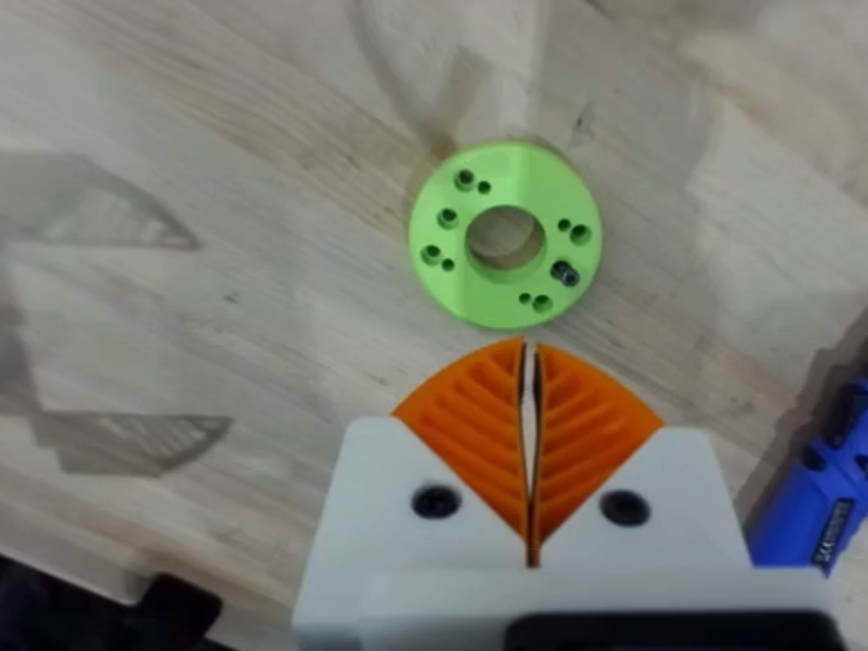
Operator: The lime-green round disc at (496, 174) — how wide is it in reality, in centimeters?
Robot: 8.9
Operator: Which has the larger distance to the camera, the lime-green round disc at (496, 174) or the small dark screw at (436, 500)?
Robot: lime-green round disc
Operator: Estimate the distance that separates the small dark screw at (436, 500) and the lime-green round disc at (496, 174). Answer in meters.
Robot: 0.201
